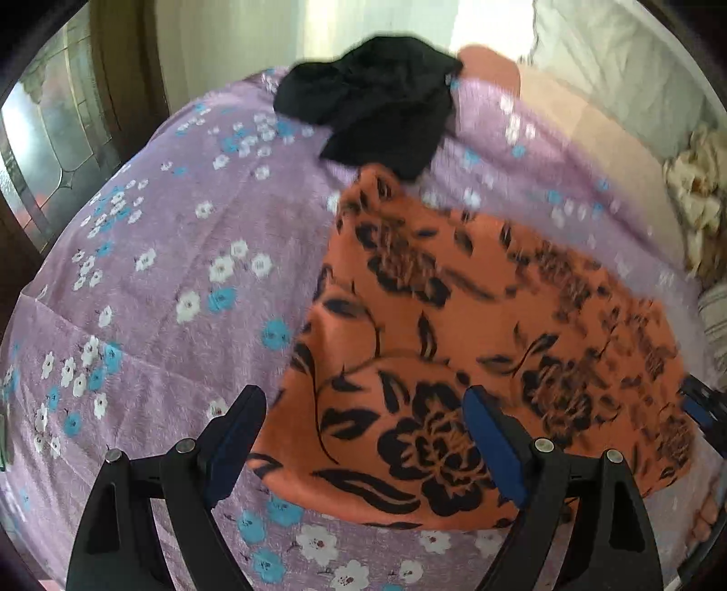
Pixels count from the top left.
The camera's distance to the point at (522, 103) comes out to 296mm.
Checking the point at (541, 170) against the point at (493, 393), the one with less depth is the point at (493, 393).
The point at (522, 103) and the point at (556, 211) sit about 188mm from each other.
The point at (556, 211) is more remote from the camera than the point at (387, 374) by 168mm.
